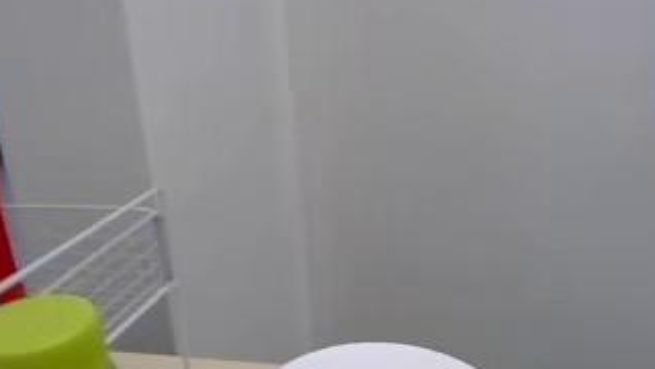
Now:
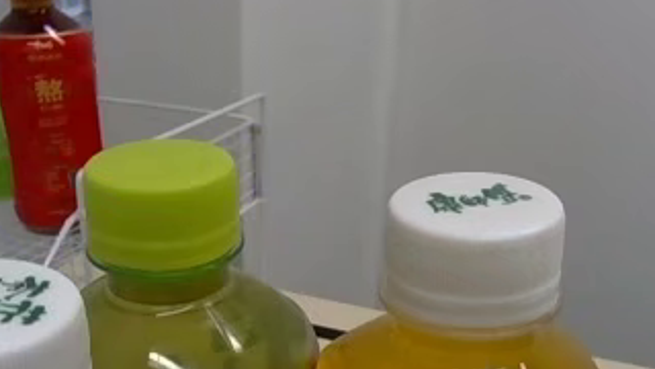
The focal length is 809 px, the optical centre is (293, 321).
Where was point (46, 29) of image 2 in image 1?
out of view
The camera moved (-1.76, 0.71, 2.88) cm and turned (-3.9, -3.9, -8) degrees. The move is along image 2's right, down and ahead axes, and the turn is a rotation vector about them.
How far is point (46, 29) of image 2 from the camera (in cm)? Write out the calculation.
Same point in image 1: out of view, so can't triangulate
Depth by eye ≈ 40.9 cm
